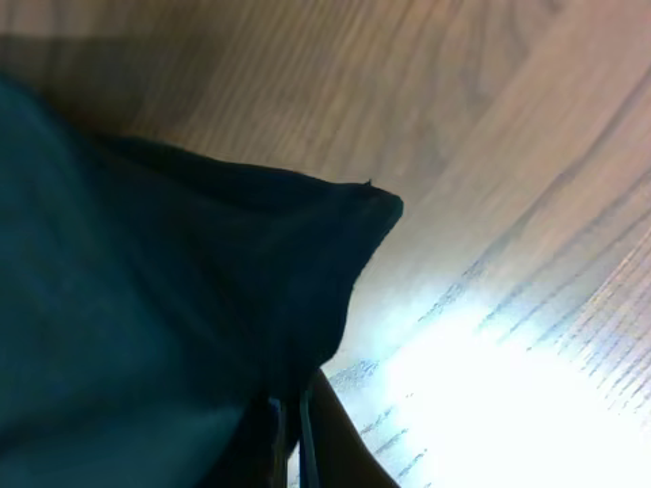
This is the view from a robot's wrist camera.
The z-distance from the camera to the spot at pixel (x=26, y=27) is 202 millimetres.
The camera is separated from the spot at pixel (x=257, y=216) by 212 millimetres.
The range from the camera to the spot at pixel (x=10, y=452) is 245 millimetres.
The estimated depth of the spot at pixel (x=644, y=52) from the camera is 211 millimetres.
Measured point to point, the spot at pixel (x=313, y=179) and the spot at pixel (x=434, y=330) are 97 millimetres apart.
The distance between the lens and the spot at pixel (x=434, y=330) is 228 millimetres.
The spot at pixel (x=313, y=179) is at a depth of 215 millimetres.
